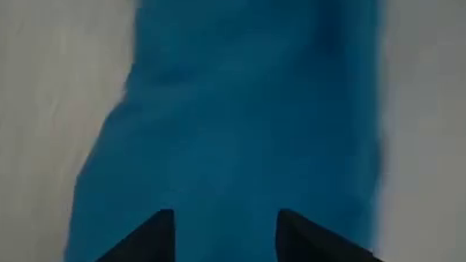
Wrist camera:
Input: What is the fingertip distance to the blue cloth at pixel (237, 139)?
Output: 8.3 cm
